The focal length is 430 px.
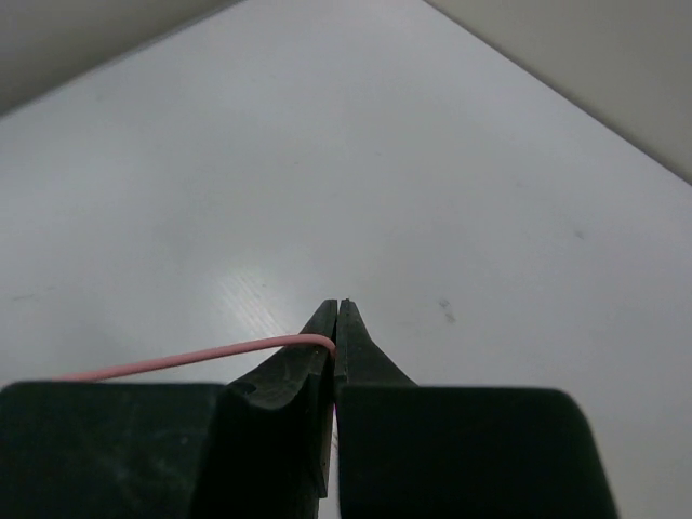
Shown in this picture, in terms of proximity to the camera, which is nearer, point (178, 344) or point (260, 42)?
point (178, 344)

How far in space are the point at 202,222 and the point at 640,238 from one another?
46.4 cm

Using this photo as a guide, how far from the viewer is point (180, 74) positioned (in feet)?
1.86

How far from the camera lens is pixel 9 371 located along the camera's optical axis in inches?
15.48

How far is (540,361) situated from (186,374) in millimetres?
324

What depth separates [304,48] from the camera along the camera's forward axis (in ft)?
1.91

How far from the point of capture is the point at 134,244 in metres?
0.45

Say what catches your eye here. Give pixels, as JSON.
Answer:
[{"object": "thin cable", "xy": [185, 360]}]

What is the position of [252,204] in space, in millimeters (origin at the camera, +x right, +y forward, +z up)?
(-114, 469, 57)

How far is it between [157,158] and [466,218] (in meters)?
0.37

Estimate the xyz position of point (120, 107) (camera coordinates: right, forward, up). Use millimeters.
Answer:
(-303, 542, 192)

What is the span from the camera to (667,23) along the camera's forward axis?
15.63 inches

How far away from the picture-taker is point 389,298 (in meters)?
0.41

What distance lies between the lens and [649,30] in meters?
0.41

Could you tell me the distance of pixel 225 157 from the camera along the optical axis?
0.50m

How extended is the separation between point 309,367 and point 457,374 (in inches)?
12.70

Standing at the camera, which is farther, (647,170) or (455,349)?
(647,170)

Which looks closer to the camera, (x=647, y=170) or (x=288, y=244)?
(x=288, y=244)
